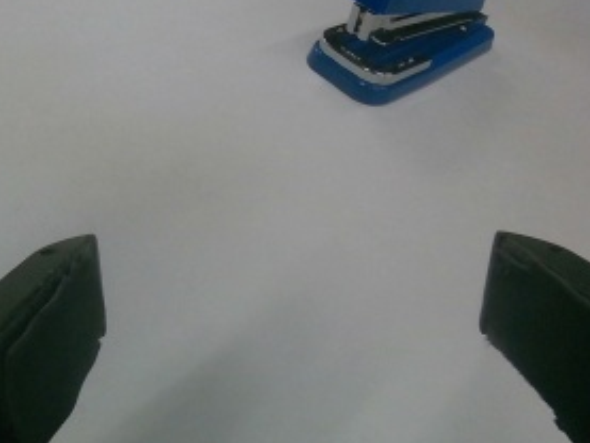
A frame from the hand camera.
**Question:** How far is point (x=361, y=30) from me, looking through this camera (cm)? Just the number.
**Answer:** 24.8

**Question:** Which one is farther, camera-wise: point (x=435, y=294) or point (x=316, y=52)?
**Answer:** point (x=316, y=52)

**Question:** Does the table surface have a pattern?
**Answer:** No, it looks plain and pale, with only soft shadows on it.

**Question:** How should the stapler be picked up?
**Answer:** Grip its body firmly, without pressing it shut.

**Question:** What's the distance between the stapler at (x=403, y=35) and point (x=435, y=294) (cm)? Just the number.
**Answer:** 15.3

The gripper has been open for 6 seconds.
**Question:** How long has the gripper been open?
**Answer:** 6 seconds.

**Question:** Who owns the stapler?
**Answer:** I can't tell who owns it from the photo.

